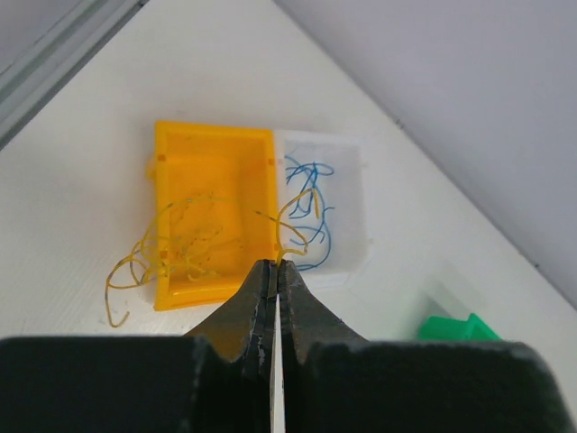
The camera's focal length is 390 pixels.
Question: What's the camera depth reading for the surface at (145, 245)?
A) 0.413 meters B) 0.630 meters
Answer: A)

Question: Distance of the surface at (46, 80) from the lens?
A) 0.395 meters B) 1.316 meters C) 0.721 meters
Answer: A)

Question: At what distance from the camera does the surface at (563, 290) appear?
A) 0.463 meters B) 0.757 meters
Answer: B)

Question: Tell me if the surface at (1, 370) is nearer to the camera than 0.07 meters.
A) No B) Yes
Answer: B)

Question: Checking: how far is the surface at (31, 172) from my camera right now?
A) 1.714 meters B) 0.374 meters C) 0.801 meters D) 0.175 meters
Answer: B)

Question: Between the surface at (376, 160) and the surface at (189, 164), what's closest to the camera?
A) the surface at (376, 160) B) the surface at (189, 164)
Answer: B)

Question: dist the surface at (376, 160) to the surface at (563, 290)?
A) 0.885 meters B) 0.499 meters
Answer: B)

